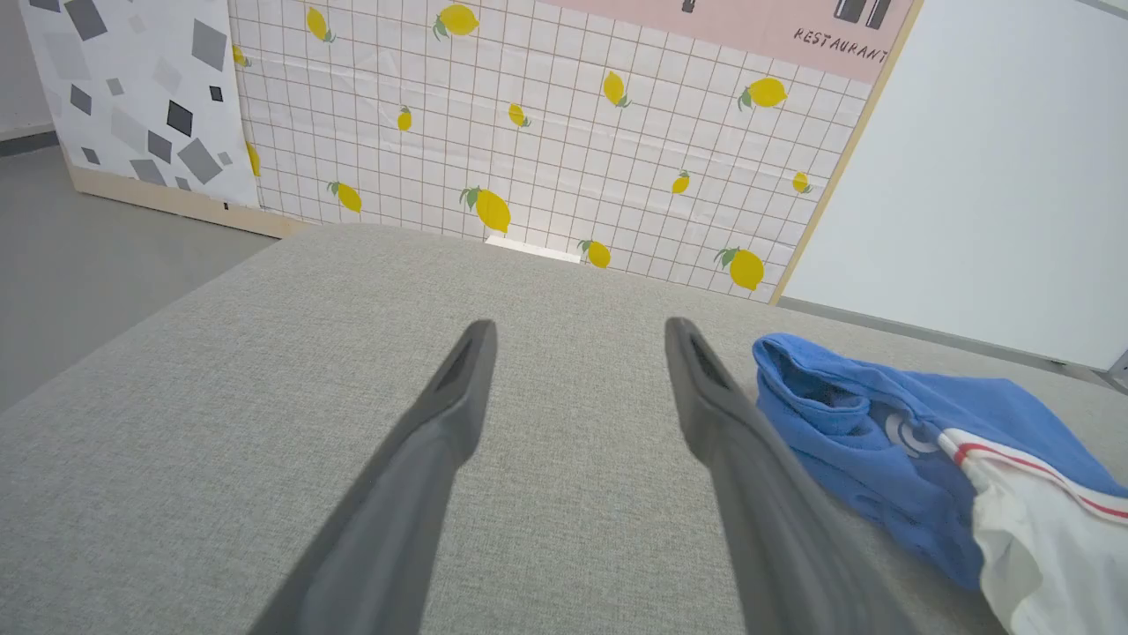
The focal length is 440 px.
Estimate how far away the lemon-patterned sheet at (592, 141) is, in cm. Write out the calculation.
Physical span ~ 116.7 cm
Edges: (238, 79), (826, 182)
Span in the image = sqrt((826 - 238)**2 + (182 - 79)**2) = 597 px
Depth = focal length * physical span / span in the image = 440 * 116.7 / 597 = 86.0 cm
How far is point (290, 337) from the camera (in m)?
0.298
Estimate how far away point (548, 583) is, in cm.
19.1
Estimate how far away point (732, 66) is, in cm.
74.0
